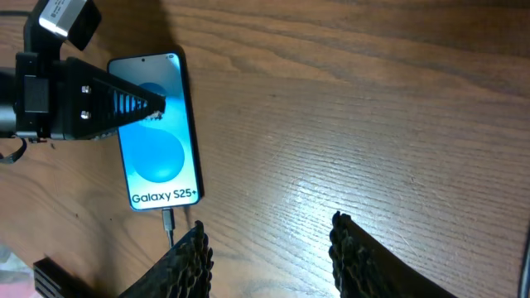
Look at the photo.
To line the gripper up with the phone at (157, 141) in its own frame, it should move 0.110m to the left and 0.038m down.
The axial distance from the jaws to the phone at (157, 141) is 0.184m.
